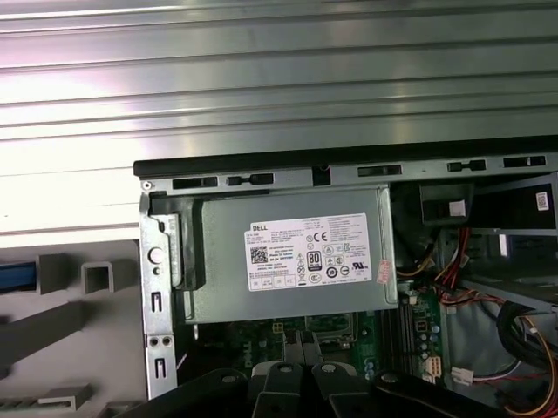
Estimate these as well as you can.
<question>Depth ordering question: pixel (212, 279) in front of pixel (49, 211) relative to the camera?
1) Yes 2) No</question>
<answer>1)</answer>
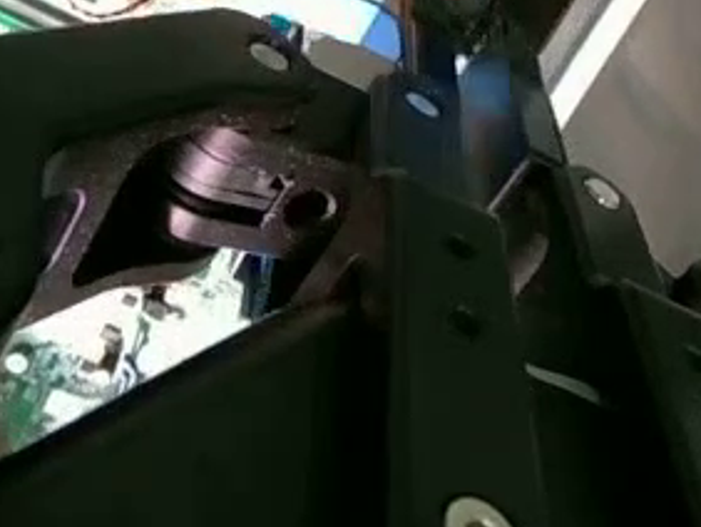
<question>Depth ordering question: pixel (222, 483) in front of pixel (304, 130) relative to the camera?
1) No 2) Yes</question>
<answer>2)</answer>
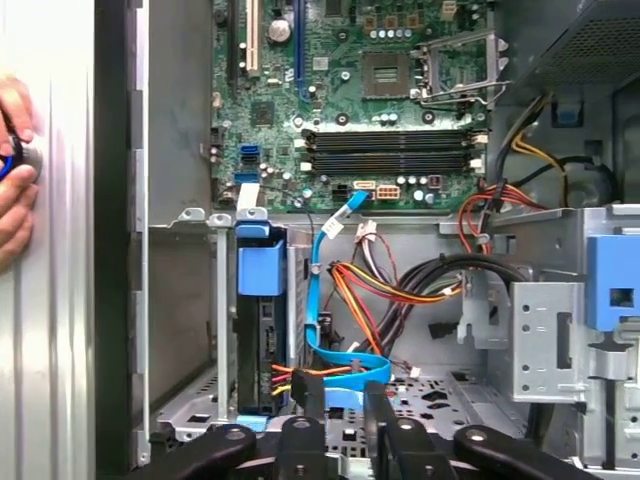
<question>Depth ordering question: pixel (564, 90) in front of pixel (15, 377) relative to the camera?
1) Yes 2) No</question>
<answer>1)</answer>
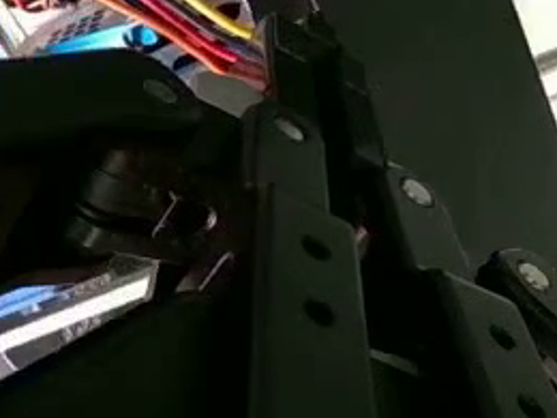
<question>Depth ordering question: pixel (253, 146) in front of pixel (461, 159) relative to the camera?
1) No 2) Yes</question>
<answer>2)</answer>
